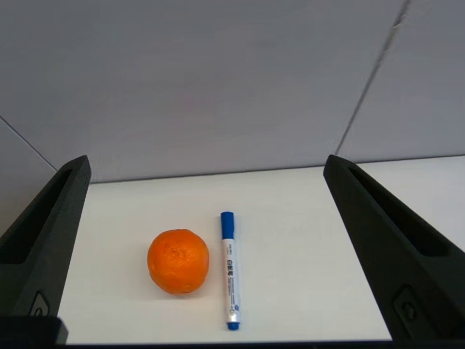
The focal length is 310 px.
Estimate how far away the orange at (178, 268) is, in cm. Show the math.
Actual size ≈ 7.4 cm
Edges: (178, 229), (178, 293)
Apparent size = 293 − 229 = 64 px
Depth = focal length × actual size / apparent size = 310 × 7.4 / 64 = 35.8 cm
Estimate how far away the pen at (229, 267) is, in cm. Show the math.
Actual size ≈ 14.7 cm
Edges: (227, 211), (233, 330)
Apparent size = √((233 − 227)² + (330 − 211)²) = 119 px
Depth = focal length × actual size / apparent size = 310 × 14.7 / 119 = 38.3 cm
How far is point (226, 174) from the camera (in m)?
0.478
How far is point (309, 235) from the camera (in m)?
0.413
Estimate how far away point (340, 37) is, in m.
0.269
